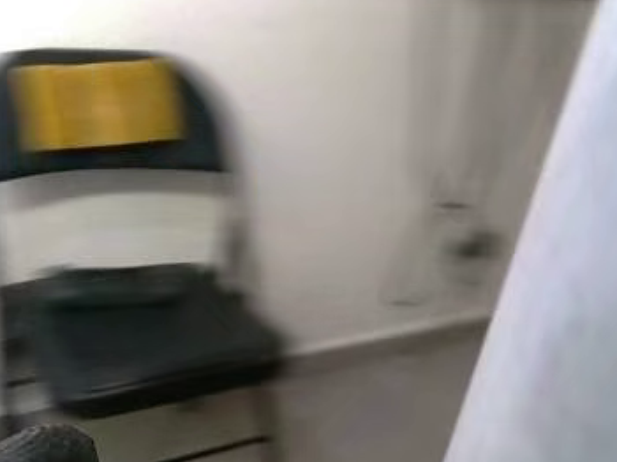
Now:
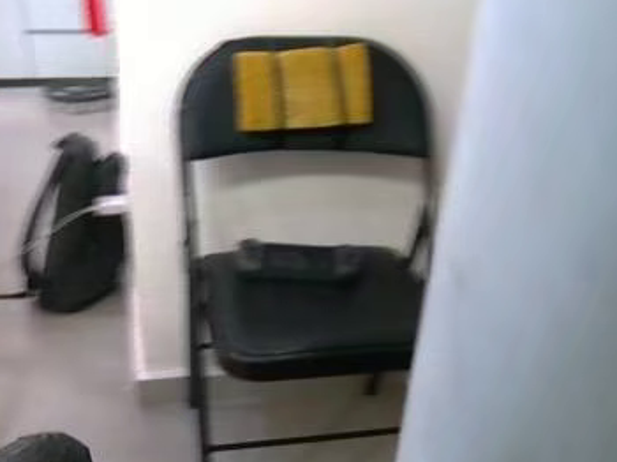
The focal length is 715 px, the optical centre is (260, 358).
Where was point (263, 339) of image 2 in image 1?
[93, 373]
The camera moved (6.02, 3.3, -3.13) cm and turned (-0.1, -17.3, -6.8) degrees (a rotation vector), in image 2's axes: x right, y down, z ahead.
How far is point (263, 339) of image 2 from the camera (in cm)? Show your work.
Match in image 1: (93, 373)
Lens distortion: small
With the camera's turn undone = (93, 373) rotated by (0.1, 17.3, 6.8) degrees = (311, 365)
Disparity in x = 311 - 263 = 48 px
Pixels from centre = 311 - 260 = 51 px
Depth = (focal length * move right - pixels from centre * move ahead) / disparity = (715 * 6.02 - 51 * (-3.13)) / 48 = (4304.3 - (-159.63)) / 48 = 4463.93 / 48 = 93.0 cm
